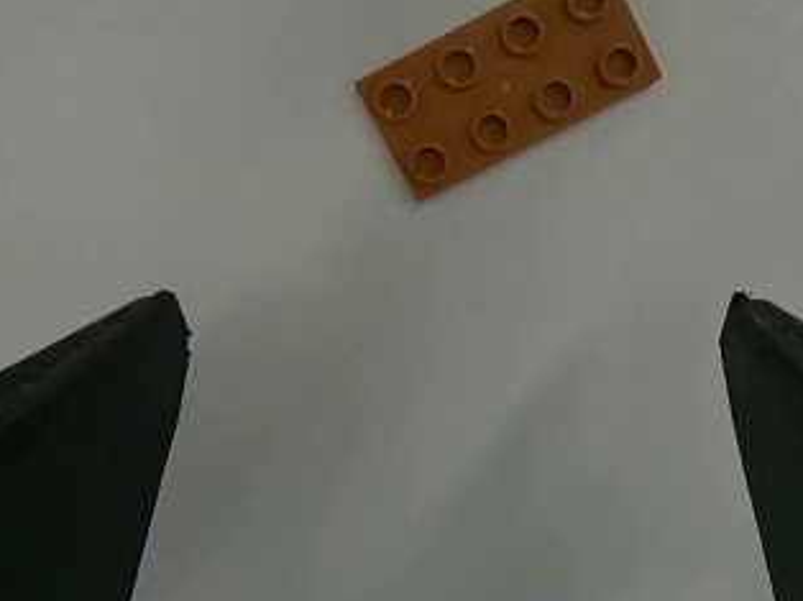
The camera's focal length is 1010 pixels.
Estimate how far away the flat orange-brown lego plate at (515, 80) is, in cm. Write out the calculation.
True size ≈ 6.3 cm
Opposite edges: (384, 141), (634, 16)
Size in pixels = √((634 - 384)² + (141 - 16)²) = 280 px
Distance = focal length × true size / size in pixels = 1010 × 6.3 / 280 = 22.7 cm
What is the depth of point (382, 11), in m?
0.232
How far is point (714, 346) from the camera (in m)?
0.245
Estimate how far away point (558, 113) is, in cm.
22.6
